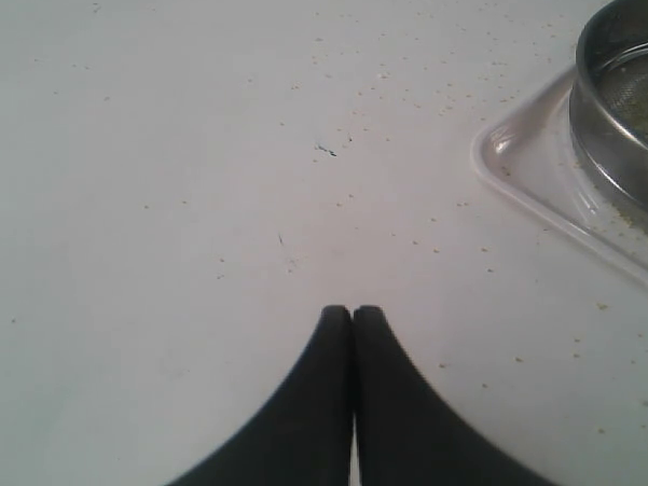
Left/right offset of the sieve with respect to the end effector, in millimetres?
175 millimeters right
What forward distance along the approach axis separates the fingertips from the sieve, in millimetres?
Approximately 232 millimeters
vertical gripper-frame offset to the sieve, in millimetres?
22 millimeters up
